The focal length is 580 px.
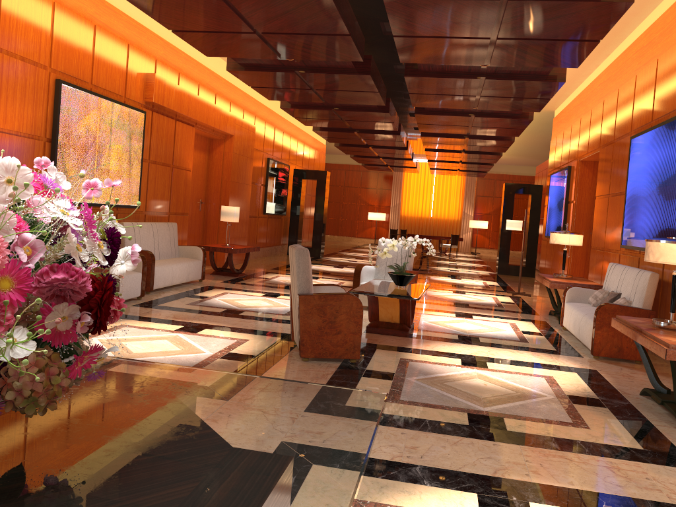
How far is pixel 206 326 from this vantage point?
611 centimetres

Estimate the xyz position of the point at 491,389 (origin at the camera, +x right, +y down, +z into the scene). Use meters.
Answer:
(1.20, 1.25, 4.57)

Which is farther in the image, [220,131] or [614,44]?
[220,131]

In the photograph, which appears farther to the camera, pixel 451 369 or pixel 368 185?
pixel 368 185

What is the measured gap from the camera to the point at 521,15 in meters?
5.52

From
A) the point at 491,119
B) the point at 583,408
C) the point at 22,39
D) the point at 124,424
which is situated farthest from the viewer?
the point at 491,119

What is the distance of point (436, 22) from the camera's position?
5889 millimetres

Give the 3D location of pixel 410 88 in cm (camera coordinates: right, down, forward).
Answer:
(112, -216, 896)

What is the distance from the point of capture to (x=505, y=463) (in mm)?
3159

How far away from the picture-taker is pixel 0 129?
19.9 feet

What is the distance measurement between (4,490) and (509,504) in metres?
2.31

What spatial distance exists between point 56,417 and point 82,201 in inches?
260

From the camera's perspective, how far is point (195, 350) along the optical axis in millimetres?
5080

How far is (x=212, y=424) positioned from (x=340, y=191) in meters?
27.1

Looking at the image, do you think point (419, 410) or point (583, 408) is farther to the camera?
point (583, 408)

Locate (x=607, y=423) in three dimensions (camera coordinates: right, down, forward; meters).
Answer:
(1.83, 1.31, 3.97)

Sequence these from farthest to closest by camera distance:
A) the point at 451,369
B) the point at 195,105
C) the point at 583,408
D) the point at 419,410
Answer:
the point at 195,105 > the point at 451,369 > the point at 583,408 > the point at 419,410

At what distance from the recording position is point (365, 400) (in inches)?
65.9

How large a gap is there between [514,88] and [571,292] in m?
3.00

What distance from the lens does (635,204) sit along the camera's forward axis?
722cm

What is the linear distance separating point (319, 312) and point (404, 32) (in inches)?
128

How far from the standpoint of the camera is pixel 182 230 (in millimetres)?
10412

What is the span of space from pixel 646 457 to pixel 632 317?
173 cm
